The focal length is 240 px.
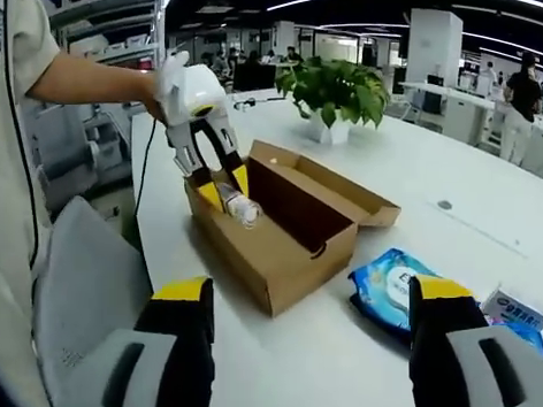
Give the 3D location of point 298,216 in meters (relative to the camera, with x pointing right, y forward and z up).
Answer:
(0.047, 0.423, -0.023)

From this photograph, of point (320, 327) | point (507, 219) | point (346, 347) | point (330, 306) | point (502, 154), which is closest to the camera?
point (346, 347)

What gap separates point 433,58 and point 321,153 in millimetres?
5387

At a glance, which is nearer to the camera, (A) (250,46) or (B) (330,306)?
(B) (330,306)

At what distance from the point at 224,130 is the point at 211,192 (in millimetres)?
84

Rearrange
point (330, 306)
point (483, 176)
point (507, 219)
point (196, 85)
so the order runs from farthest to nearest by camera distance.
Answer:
point (483, 176) > point (507, 219) > point (330, 306) > point (196, 85)

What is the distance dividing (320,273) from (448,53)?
573.5 centimetres

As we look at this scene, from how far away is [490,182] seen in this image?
0.521 metres

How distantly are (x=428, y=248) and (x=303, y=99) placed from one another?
558 mm

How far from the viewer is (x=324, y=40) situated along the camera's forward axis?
528.8cm

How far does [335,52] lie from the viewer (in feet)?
17.597

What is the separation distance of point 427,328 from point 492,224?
545mm

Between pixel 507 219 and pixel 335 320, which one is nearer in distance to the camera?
pixel 335 320

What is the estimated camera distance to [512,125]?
144.3 centimetres

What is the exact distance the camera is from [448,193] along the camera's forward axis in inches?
19.78

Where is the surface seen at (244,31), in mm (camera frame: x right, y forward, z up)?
(-938, 5442, 4648)

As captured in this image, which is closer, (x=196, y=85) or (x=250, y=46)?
(x=196, y=85)

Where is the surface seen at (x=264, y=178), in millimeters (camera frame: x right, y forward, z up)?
(-15, 486, 49)

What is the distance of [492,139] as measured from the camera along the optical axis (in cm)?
188.0

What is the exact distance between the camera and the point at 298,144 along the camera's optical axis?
79.6 centimetres

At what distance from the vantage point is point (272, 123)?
3.293 feet

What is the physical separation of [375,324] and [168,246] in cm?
36.8

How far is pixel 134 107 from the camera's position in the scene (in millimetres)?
1874
